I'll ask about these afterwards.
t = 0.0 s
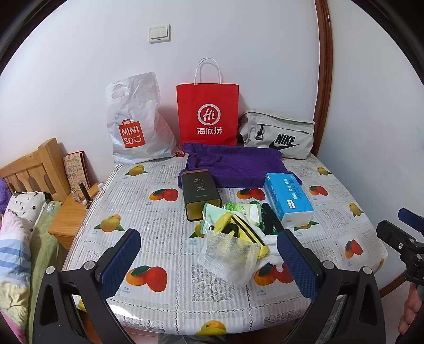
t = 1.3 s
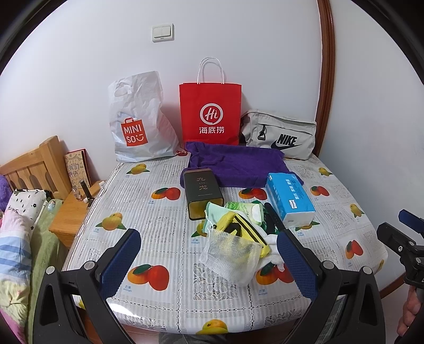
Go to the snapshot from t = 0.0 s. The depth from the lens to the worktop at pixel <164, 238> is thirty-three centimetres.
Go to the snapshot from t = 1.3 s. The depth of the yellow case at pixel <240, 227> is twenty-eight centimetres.
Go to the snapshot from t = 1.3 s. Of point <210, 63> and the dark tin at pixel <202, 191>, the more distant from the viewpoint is point <210, 63>.
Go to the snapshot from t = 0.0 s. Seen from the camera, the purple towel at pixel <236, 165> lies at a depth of fifty-seven centimetres.
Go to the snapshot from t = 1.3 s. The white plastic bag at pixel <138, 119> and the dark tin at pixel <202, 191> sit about thirty-three centimetres from each other.
